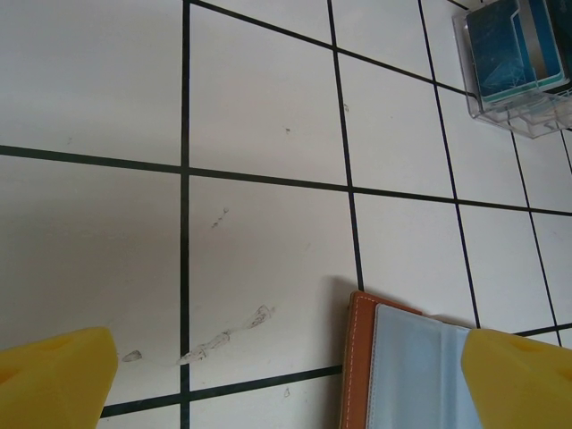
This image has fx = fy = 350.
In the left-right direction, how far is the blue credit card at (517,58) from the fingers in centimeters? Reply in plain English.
The TCP must translate sideways to align with the blue credit card at (517,58), by 18.9 centimeters to the right.
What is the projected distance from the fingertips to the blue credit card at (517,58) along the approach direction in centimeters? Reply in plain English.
The forward offset of the blue credit card at (517,58) from the gripper's fingertips along the approach axis is 24.8 centimeters.
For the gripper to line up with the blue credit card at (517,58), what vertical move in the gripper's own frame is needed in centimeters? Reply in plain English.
To bring the jaws onto the blue credit card at (517,58) vertically in the wrist view, the gripper should travel 6.1 centimeters up.
